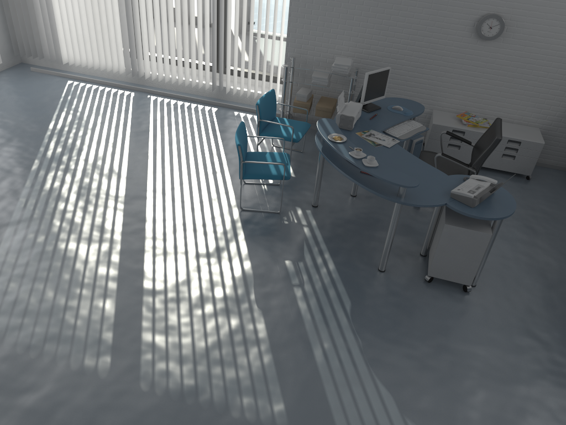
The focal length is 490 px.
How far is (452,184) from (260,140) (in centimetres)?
228

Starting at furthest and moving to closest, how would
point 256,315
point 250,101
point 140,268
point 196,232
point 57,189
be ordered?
1. point 250,101
2. point 57,189
3. point 196,232
4. point 140,268
5. point 256,315

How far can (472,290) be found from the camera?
4.08 m

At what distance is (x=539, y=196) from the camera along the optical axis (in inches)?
214

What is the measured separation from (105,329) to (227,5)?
14.0 feet

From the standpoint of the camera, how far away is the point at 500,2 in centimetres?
523

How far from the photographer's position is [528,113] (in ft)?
18.9

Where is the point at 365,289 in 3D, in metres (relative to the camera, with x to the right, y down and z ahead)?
(0.67, 0.63, 3.99)

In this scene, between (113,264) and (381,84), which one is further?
(381,84)

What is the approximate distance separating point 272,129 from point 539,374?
3404 mm

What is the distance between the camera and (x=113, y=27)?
673 centimetres

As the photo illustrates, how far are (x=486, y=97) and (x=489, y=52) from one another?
0.52 metres

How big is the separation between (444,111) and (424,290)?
2846 millimetres

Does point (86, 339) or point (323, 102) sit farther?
point (323, 102)

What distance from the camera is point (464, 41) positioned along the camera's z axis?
5526 millimetres

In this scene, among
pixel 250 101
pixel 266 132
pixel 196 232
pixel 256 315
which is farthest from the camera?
pixel 250 101

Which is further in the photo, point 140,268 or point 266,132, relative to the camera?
point 266,132

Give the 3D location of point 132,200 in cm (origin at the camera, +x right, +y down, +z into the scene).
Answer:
(-146, -11, 474)

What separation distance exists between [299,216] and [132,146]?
222 centimetres

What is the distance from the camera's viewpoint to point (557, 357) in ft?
11.7

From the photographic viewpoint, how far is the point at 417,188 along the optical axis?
3.87 meters

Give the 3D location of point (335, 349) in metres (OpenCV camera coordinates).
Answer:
(0.37, 0.96, 3.46)

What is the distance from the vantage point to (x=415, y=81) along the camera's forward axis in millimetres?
5907
